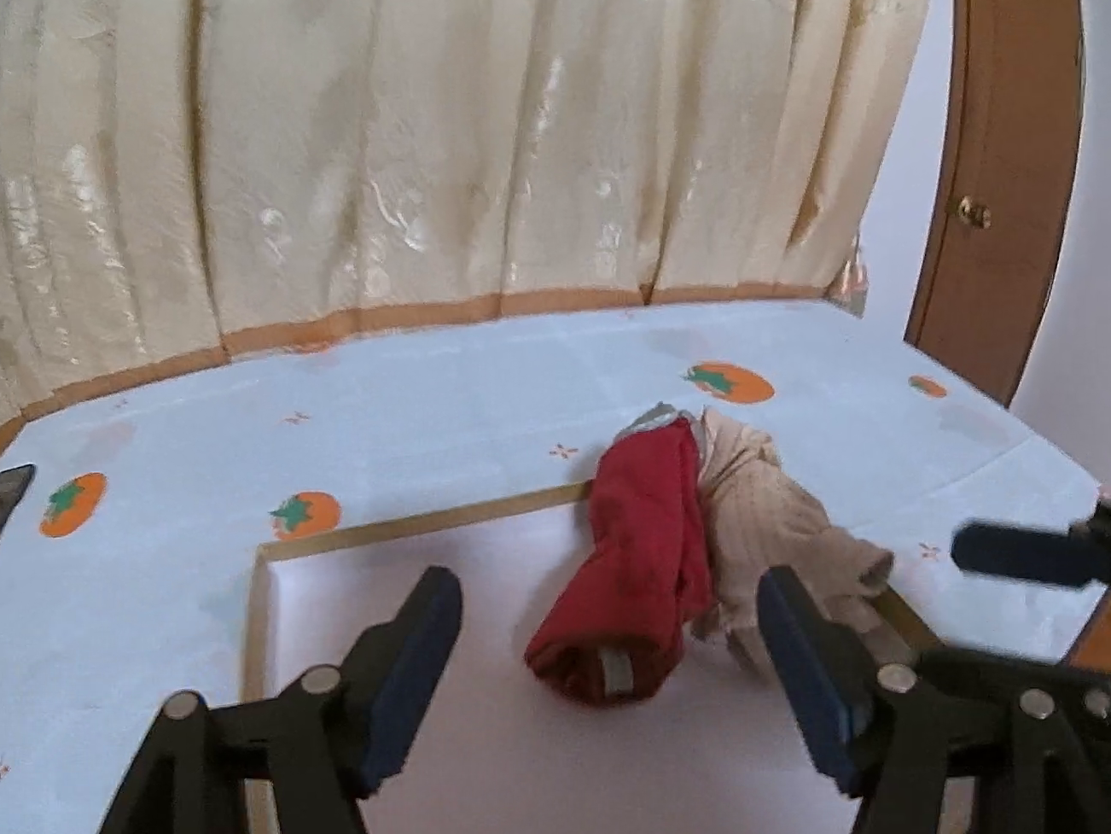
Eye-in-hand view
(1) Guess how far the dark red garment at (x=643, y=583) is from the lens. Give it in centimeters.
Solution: Looks like 20.4 centimeters.
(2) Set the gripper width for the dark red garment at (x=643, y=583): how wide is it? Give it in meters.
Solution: The dark red garment at (x=643, y=583): about 0.056 meters.
